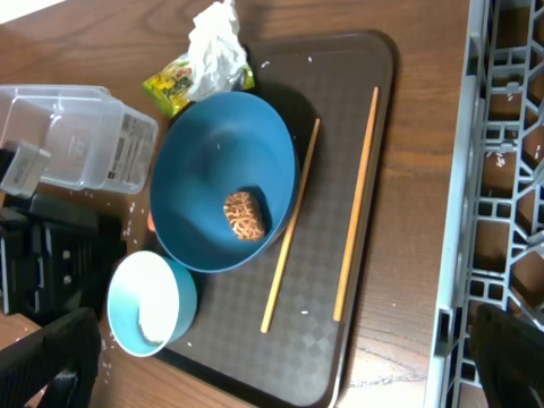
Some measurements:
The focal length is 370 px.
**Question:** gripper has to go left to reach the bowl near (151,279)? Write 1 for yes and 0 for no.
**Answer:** 1

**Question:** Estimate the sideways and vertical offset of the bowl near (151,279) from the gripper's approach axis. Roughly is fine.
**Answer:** Go 17 centimeters left and 21 centimeters down.

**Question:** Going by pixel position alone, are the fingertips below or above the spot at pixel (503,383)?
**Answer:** The fingertips appear above the spot at pixel (503,383) in the camera image.

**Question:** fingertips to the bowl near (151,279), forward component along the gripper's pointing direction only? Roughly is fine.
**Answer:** Still 31 centimeters.

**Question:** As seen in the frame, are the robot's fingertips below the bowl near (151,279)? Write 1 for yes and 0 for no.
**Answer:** 1.

